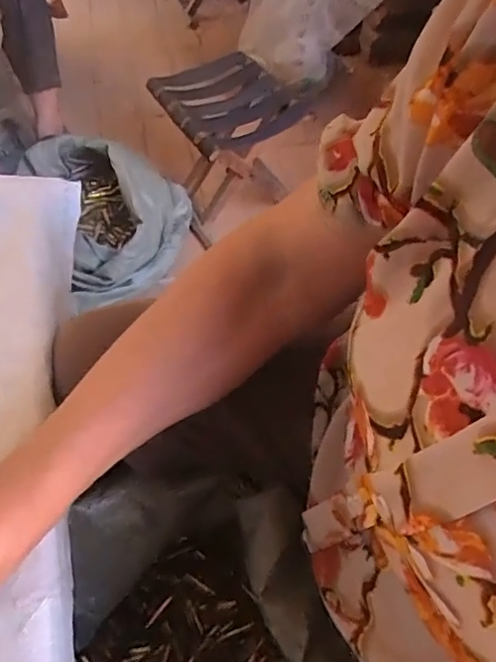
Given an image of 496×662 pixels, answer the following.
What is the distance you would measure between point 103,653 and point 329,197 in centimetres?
53.3

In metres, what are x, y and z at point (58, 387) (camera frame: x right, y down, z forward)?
(-0.149, 0.043, 0.439)

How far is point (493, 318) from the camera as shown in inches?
8.56

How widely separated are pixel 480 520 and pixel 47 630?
261mm

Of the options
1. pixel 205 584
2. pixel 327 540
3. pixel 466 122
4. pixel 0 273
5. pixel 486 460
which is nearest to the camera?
pixel 486 460

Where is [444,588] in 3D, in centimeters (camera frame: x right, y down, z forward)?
(8.1, 10.5, 23.7)

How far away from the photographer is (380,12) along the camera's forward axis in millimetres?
1534

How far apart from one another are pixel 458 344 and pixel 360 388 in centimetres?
6.8

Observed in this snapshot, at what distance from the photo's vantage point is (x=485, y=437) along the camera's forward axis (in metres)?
0.215

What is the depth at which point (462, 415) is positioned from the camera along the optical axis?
0.229 metres

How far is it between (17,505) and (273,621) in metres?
0.234

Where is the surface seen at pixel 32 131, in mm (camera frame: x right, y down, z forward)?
(-534, -495, 1337)

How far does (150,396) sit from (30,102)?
1201 mm

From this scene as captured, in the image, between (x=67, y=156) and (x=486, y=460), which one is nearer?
(x=486, y=460)

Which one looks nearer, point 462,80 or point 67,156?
point 462,80

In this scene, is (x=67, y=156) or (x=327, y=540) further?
(x=67, y=156)

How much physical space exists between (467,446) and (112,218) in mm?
1073

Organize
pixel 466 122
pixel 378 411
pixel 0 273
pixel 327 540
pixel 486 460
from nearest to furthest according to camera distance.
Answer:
pixel 486 460 → pixel 466 122 → pixel 378 411 → pixel 327 540 → pixel 0 273

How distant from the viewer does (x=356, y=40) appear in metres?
1.581

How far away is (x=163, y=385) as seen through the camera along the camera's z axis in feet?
1.133

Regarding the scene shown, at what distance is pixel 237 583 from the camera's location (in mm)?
639

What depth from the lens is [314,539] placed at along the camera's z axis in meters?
0.401

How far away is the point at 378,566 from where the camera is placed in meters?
0.347
